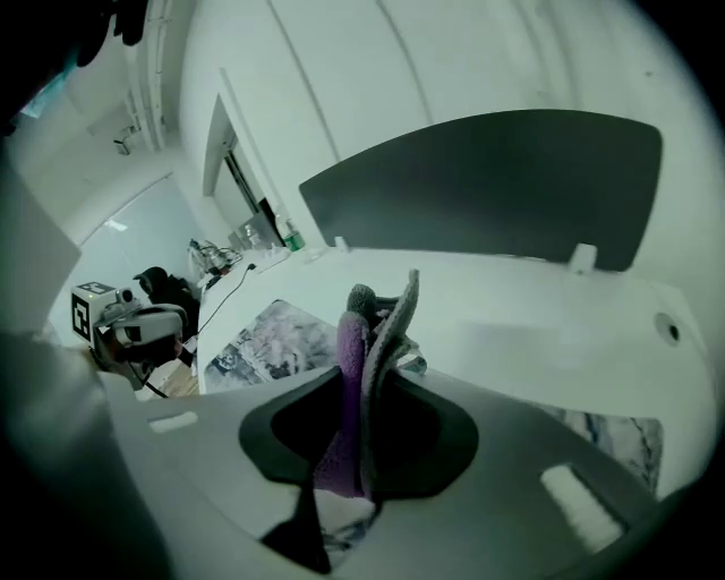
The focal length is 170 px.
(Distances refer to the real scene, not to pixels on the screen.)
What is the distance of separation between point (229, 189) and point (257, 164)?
130.6 cm

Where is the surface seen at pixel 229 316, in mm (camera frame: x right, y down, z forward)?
(-487, 121, 525)

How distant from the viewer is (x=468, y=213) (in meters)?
0.270

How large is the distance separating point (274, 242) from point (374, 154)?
854 millimetres

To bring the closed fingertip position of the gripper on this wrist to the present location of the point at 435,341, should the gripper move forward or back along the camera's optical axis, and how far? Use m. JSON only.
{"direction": "forward", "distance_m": 0.113}

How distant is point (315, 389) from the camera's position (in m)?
0.071

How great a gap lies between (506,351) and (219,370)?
559mm

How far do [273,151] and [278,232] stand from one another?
0.418 m

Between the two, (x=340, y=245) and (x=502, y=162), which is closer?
(x=502, y=162)

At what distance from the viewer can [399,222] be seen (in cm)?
37.7

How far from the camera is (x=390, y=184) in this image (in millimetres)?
321

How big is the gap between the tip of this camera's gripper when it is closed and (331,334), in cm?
20.2

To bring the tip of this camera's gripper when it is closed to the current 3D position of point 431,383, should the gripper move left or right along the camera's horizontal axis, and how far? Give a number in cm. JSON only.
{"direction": "right", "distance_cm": 3.9}

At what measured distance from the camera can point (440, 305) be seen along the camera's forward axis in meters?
0.264

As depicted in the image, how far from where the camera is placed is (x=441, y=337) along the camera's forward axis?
0.724 feet

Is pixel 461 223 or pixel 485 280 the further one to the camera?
pixel 461 223

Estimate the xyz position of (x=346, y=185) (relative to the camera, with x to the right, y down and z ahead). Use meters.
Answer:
(-0.043, -0.240, 0.385)

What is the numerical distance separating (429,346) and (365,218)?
33.9cm

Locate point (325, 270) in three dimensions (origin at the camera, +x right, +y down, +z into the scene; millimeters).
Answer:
(-116, -41, 514)

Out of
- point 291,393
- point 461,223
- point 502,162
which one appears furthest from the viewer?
point 461,223

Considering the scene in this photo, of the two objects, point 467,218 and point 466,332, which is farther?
point 467,218

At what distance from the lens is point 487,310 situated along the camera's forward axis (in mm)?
220

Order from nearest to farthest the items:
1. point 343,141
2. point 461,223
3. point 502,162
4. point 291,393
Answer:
point 291,393
point 502,162
point 461,223
point 343,141

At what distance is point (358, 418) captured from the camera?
85mm

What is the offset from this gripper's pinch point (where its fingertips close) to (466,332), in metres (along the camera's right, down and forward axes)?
(0.147, 0.014, 0.104)

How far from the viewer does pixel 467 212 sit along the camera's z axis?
270 millimetres

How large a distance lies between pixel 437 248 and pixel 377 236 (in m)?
0.160
